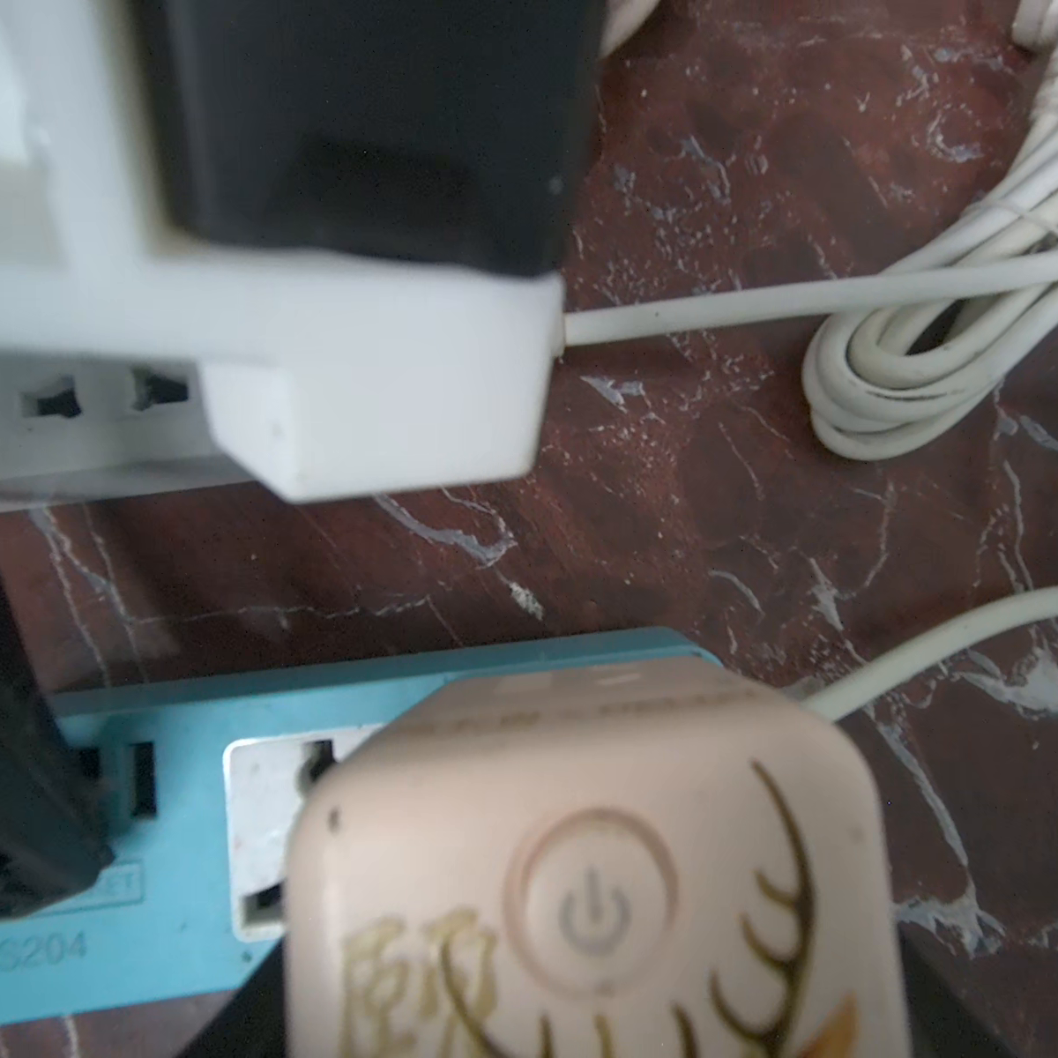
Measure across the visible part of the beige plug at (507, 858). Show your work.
Actual span ≈ 5.4 cm
Edge pixels: (288, 858), (885, 858)
Span in the image = 885 - 288 = 597 px
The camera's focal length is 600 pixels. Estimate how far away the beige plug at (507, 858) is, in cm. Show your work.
Depth = focal length × actual span / span in the image = 600 × 5.4 / 597 = 5.4 cm
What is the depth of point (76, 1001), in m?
0.106
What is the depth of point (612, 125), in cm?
16.5
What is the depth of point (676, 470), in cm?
16.1
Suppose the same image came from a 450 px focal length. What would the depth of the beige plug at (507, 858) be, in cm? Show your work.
Depth = focal length × actual span / span in the image = 450 × 5.4 / 597 = 4.1 cm
